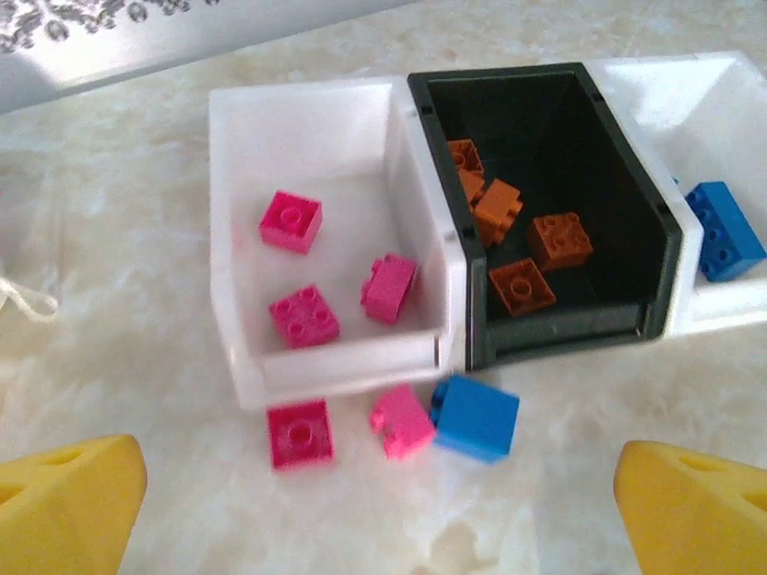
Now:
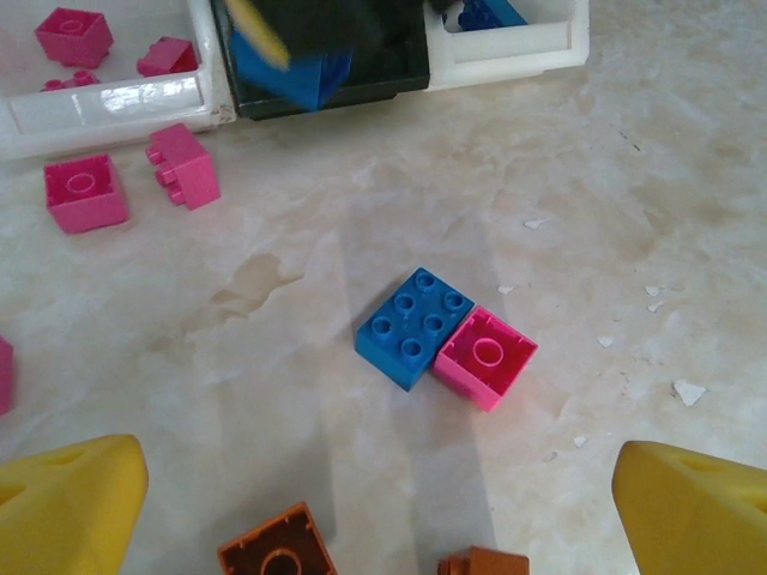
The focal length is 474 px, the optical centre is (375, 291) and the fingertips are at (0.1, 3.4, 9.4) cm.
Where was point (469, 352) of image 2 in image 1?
out of view
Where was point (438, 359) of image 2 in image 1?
out of view
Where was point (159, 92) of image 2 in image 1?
[398, 354]
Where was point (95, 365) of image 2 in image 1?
out of view
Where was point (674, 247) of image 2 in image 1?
out of view
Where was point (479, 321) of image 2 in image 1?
out of view
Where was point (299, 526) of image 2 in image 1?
out of view
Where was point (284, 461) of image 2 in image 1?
out of view
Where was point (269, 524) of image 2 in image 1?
out of view
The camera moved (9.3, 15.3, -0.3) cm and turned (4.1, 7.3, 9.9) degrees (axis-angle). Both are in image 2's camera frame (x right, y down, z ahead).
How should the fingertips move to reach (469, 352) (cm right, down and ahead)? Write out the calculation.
Match in image 1: out of view, so can't triangulate
Depth by eye ~ 20.2 cm
Right of the camera = (x - centre x) * depth / focal length = (469 - 375) * 20.2 / 474 = 4.0 cm
Down from the camera = (y - centre y) * depth / focal length = (352 - 291) * 20.2 / 474 = 2.6 cm
From the fingertips = (right, down, depth) - fingertips = (4.0, 2.6, 20.2) - (0.1, 3.4, 9.4) = (3.9, -0.8, 10.8) cm
Between the fingers? no
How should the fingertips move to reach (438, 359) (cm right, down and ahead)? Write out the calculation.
Match in image 1: out of view, so can't triangulate
Depth by eye ~ 20.1 cm
Right of the camera = (x - centre x) * depth / focal length = (438 - 375) * 20.1 / 474 = 2.7 cm
Down from the camera = (y - centre y) * depth / focal length = (359 - 291) * 20.1 / 474 = 2.9 cm
From the fingertips = (right, down, depth) - fingertips = (2.7, 2.9, 20.1) - (0.1, 3.4, 9.4) = (2.6, -0.5, 10.7) cm
Between the fingers? no
